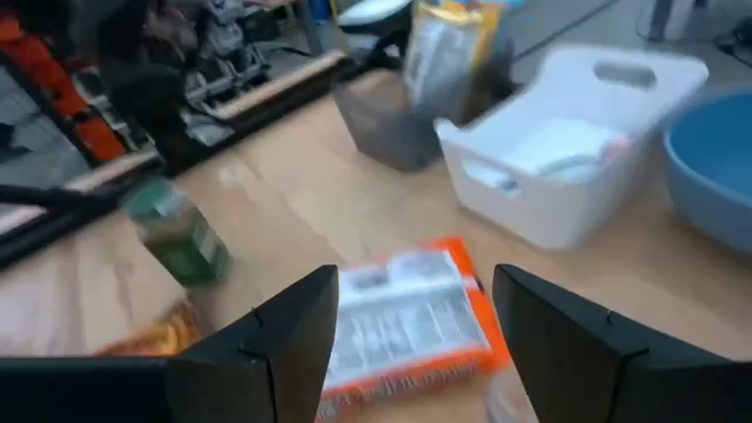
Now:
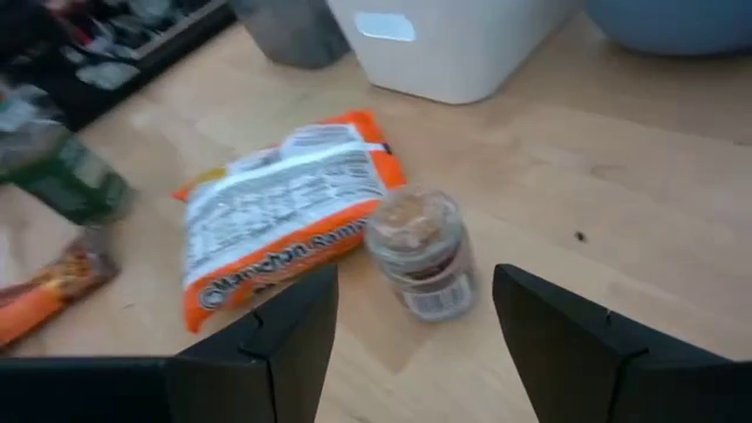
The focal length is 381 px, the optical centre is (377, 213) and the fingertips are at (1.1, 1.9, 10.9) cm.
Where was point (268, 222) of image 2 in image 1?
[384, 348]
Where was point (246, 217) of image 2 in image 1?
[364, 340]
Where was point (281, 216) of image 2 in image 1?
[395, 344]
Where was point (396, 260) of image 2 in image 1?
out of view
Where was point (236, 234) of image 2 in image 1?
[356, 354]
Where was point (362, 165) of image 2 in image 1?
[461, 302]
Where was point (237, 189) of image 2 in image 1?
[355, 309]
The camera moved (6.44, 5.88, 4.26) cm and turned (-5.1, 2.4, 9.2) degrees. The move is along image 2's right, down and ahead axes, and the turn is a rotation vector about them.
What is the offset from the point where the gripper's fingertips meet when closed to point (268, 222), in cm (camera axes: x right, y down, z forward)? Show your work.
In image 1: (384, 348)
Lens distortion: small
With the camera's turn undone = (384, 348) rotated by (5.1, -2.4, -9.2) degrees = (386, 309)
Disparity in x = 386 - 268 = 118 px
Pixels from centre = 386 - 377 = 9 px
Depth = (focal length · move right - pixels from centre · move ahead) / disparity = (381 · 6.44 - 9 · 4.26) / 118 = (2453.64 - 38.34) / 118 = 2415.3 / 118 = 20.5 cm
Right of the camera = (x - centre x) · depth / focal length = (268 - 377) · 20.5 / 381 = -5.9 cm
Down from the camera = (y - centre y) · depth / focal length = (222 - 213) · 20.5 / 381 = 0.5 cm
Offset = (right, down, depth) - fingertips = (-5.9, 0.5, 20.5) - (1.1, 1.9, 10.9) = (-7.0, -1.4, 9.6) cm
Would closing now pinch that exact spot? no
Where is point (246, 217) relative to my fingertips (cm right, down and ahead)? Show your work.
In image 1: (364, 340)
Lens distortion: small
With the camera's turn undone = (364, 340) rotated by (5.1, -2.4, -9.2) degrees = (366, 305)
Disparity in x = 366 - 246 = 120 px
Pixels from centre = 366 - 377 = -11 px
Depth = (focal length · move right - pixels from centre · move ahead) / disparity = (381 · 6.44 - (-11) · 4.26) / 120 = (2453.64 - (-46.86)) / 120 = 2500.5 / 120 = 20.8 cm
Right of the camera = (x - centre x) · depth / focal length = (246 - 377) · 20.8 / 381 = -7.2 cm
Down from the camera = (y - centre y) · depth / focal length = (217 - 213) · 20.8 / 381 = 0.2 cm
Offset = (right, down, depth) - fingertips = (-7.2, 0.2, 20.8) - (1.1, 1.9, 10.9) = (-8.3, -1.7, 9.9) cm
Would closing now pinch that exact spot? no
